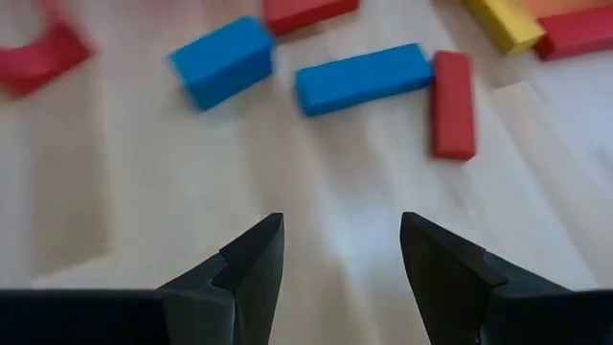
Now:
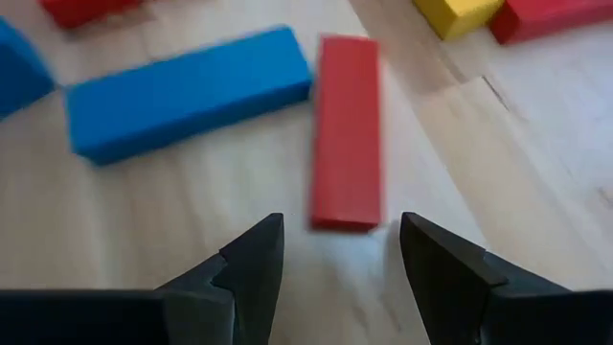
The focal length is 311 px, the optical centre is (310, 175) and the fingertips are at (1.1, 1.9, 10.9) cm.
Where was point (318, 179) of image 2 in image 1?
[440, 129]
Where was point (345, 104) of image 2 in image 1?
[453, 90]
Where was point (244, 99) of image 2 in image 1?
[396, 84]
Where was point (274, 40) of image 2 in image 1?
[408, 51]
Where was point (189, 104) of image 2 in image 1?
[367, 85]
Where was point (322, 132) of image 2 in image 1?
[438, 104]
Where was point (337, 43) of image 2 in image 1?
[447, 55]
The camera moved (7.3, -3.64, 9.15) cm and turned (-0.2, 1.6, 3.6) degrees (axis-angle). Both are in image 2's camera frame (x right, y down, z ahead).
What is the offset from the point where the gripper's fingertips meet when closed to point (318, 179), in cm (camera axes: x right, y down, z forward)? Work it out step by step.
In image 1: (440, 129)
Lens distortion: small
Corrected for the turn = (440, 129) rotated by (0.2, -1.6, -3.6) degrees = (427, 121)
Shift in x = 427 − 318 = 109 px
Pixels from centre = 427 − 310 = 117 px
Depth = (focal length × move right − pixels from centre × move ahead) ÷ shift = (311 × 7.3 − 117 × 9.15) ÷ 109 = (2270.3 − 1070.55) ÷ 109 = 1199.75 ÷ 109 = 11.0 cm
Right of the camera = (x − centre x) × depth ÷ focal length = (318 − 310) × 11.0 ÷ 311 = 0.3 cm
Down from the camera = (y − centre y) × depth ÷ focal length = (179 − 175) × 11.0 ÷ 311 = 0.1 cm
Offset = (right, down, depth) − fingertips = (0.3, 0.1, 11.0) − (1.1, 1.9, 10.9) = (-0.8, -1.8, 0.1) cm
Between the fingers? maybe
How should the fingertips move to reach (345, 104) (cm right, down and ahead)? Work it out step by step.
In image 1: (453, 90)
Lens distortion: small
Corrected for the turn = (453, 90) rotated by (0.2, -1.6, -3.6) degrees = (437, 81)
Shift in x = 437 − 345 = 92 px
Pixels from centre = 437 − 310 = 127 px
Depth = (focal length × move right − pixels from centre × move ahead) ÷ shift = (311 × 7.3 − 127 × 9.15) ÷ 92 = (2270.3 − 1162.05) ÷ 92 = 1108.25 ÷ 92 = 12.0 cm
Right of the camera = (x − centre x) × depth ÷ focal length = (345 − 310) × 12.0 ÷ 311 = 1.4 cm
Down from the camera = (y − centre y) × depth ÷ focal length = (104 − 175) × 12.0 ÷ 311 = -2.7 cm
Offset = (right, down, depth) − fingertips = (1.4, -2.7, 12.0) − (1.1, 1.9, 10.9) = (0.3, -4.6, 1.1) cm
Between the fingers? no
